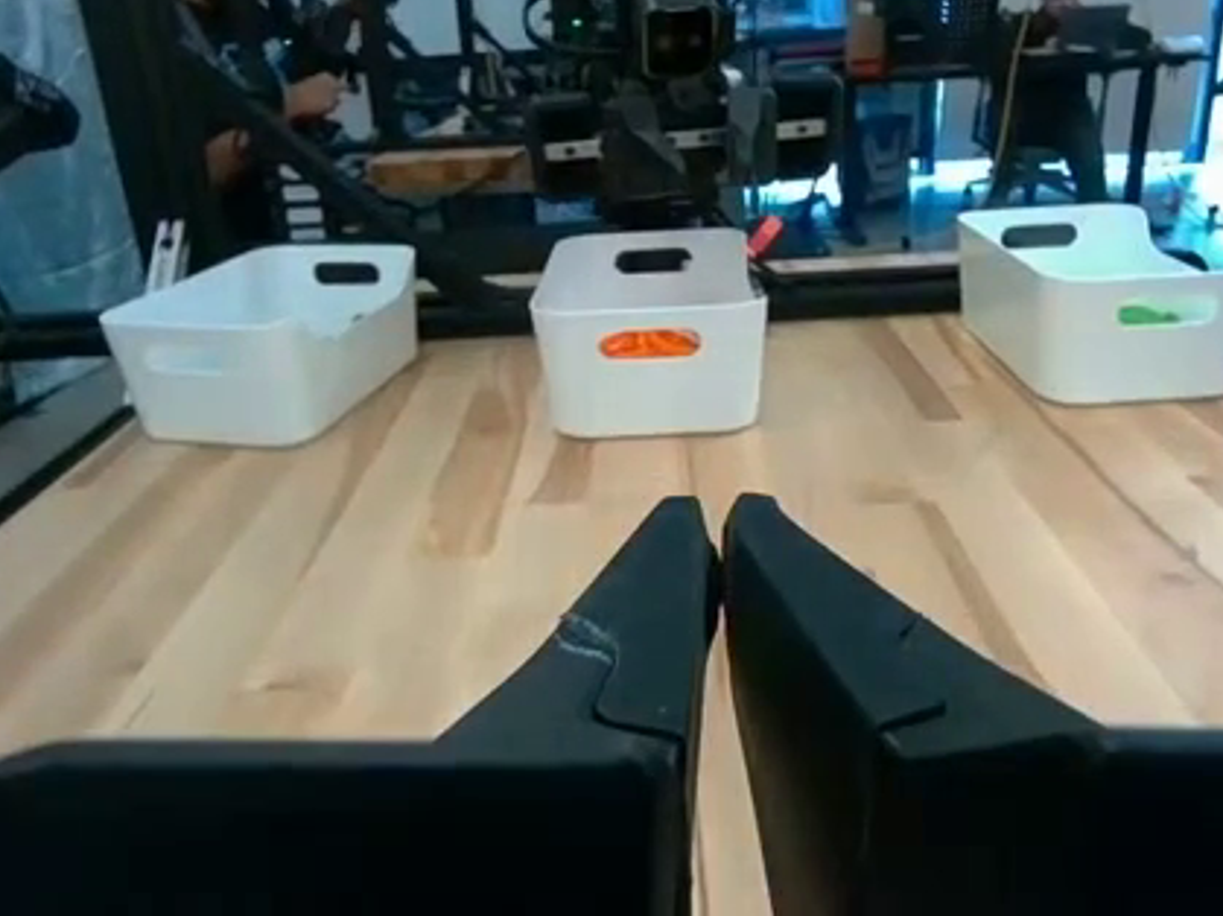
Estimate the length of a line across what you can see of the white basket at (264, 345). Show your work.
Physical span: about 19.8 cm
Edge pixels: (134, 405), (412, 291)
Span in the image = sqrt((412 - 134)^2 + (405 - 291)^2) = 300 px
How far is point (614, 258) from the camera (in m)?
0.72
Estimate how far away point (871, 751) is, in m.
0.06
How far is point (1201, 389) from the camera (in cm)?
56.7
